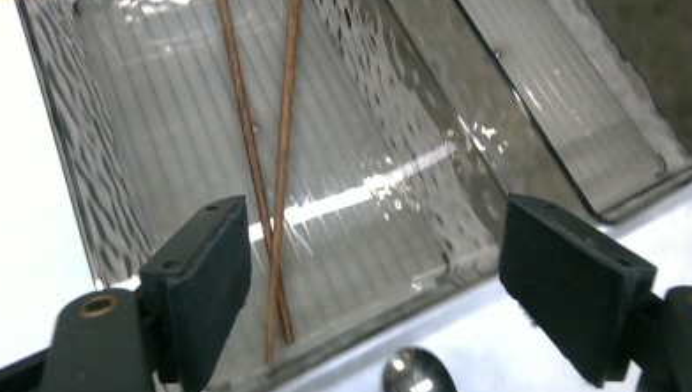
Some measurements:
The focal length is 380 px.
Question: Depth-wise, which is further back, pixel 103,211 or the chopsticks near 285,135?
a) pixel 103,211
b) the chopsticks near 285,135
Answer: b

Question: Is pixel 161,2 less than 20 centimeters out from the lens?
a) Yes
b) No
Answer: b

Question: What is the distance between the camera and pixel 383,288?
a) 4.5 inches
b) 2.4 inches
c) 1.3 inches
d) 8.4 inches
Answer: d

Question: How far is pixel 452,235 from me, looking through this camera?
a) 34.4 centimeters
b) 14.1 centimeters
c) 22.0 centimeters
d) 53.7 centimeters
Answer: c

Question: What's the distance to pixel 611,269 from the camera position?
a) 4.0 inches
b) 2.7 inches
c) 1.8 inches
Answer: b

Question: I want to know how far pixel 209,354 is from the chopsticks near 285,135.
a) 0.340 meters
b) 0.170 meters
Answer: b

